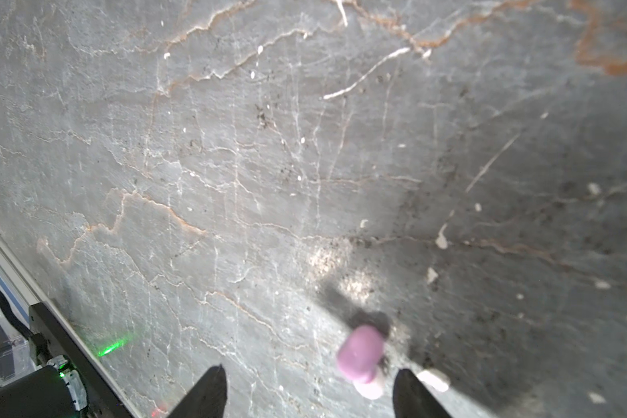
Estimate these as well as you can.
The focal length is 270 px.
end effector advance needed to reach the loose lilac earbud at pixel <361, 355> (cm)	1.4
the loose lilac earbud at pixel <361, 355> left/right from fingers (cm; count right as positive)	1.9
